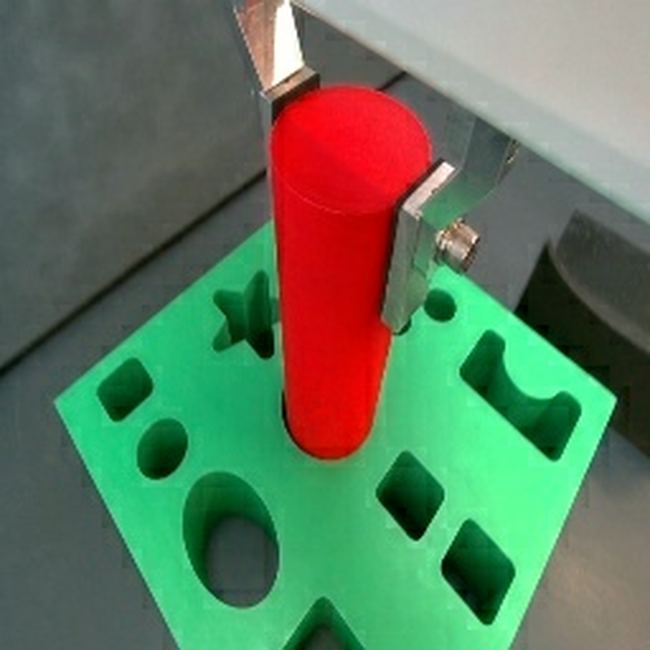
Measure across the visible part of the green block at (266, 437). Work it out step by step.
Real size ≈ 25.1 cm
Edges: (100, 366), (547, 559)
Apparent size = √((547 − 100)² + (559 − 366)²) = 487 px
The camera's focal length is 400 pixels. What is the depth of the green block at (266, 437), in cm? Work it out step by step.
Depth = focal length × real size ÷ apparent size = 400 × 25.1 ÷ 487 = 20.6 cm
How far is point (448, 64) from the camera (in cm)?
7.3
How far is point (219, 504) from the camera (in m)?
0.23
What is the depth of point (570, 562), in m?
0.23
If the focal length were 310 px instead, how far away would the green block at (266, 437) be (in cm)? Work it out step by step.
Depth = focal length × real size ÷ apparent size = 310 × 25.1 ÷ 487 = 16.0 cm
